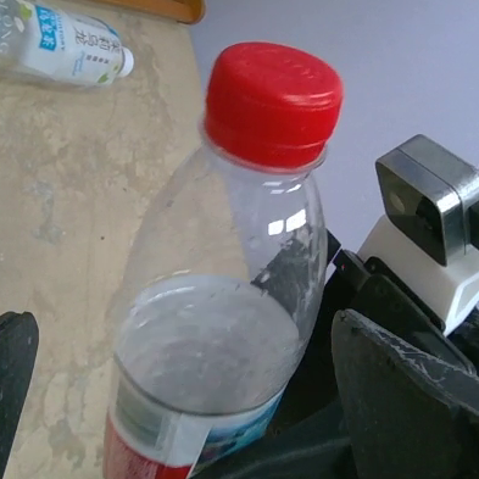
From where the picture was taken, the bottle near (213,307) is about 15cm away.
Edge to edge, the red cap near (274,88) spans 3cm.
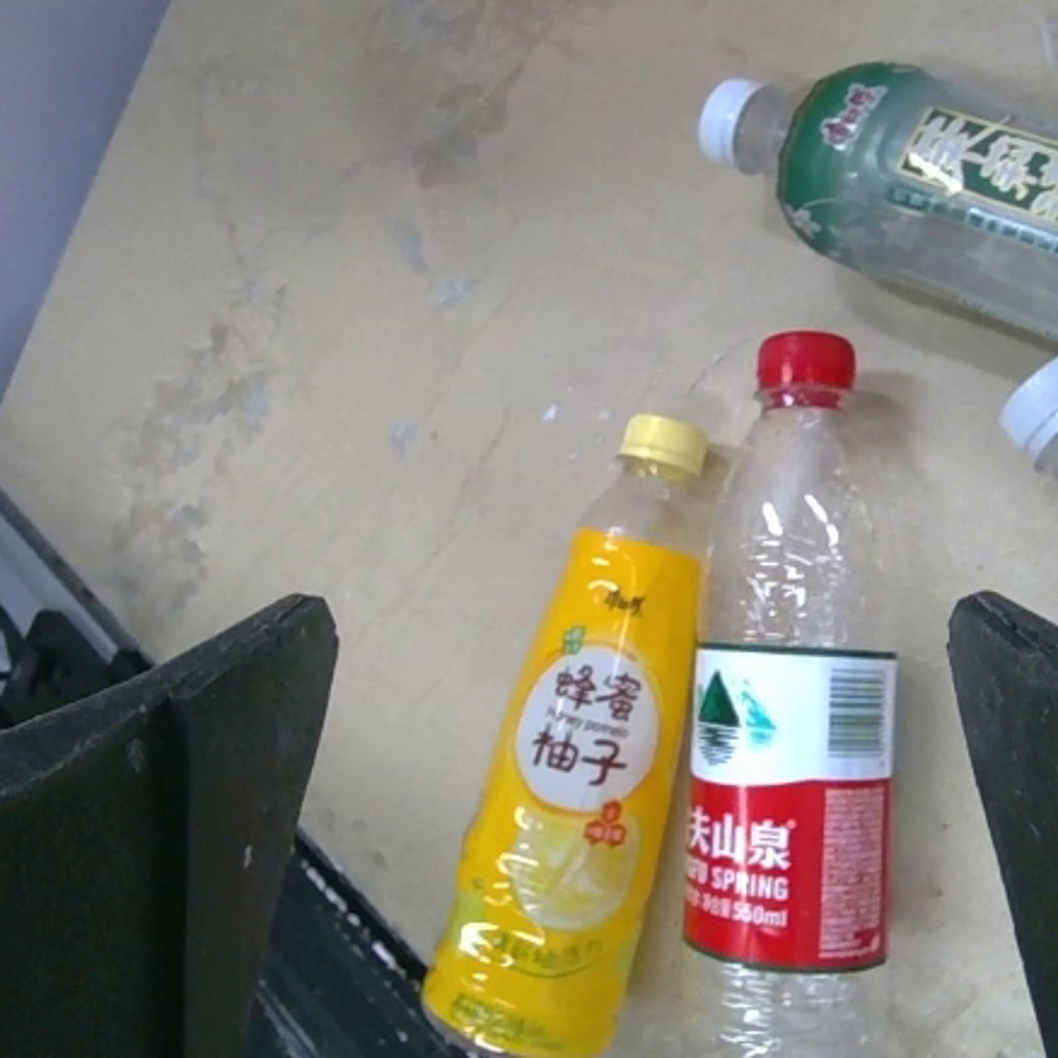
From where the picture was taken, the red-and-white label near (791,735) is about 30cm away.
Edge to edge, the red-and-white label near (791,735) spans 6cm.
